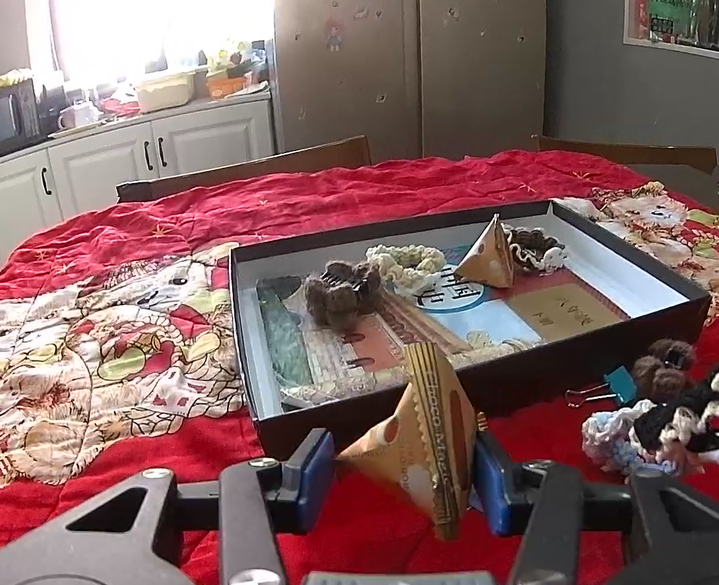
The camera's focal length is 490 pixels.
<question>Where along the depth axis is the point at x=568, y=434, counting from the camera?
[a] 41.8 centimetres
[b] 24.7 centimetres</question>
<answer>b</answer>
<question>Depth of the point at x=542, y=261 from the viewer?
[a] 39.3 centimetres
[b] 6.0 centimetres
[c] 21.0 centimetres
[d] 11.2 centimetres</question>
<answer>a</answer>
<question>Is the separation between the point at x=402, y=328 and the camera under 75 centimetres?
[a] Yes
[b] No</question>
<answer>a</answer>
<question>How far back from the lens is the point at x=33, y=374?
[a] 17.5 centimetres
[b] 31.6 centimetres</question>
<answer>b</answer>
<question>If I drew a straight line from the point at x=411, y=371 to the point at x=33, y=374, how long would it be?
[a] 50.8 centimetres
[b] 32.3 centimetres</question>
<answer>b</answer>
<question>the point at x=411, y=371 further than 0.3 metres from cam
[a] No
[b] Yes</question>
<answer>a</answer>
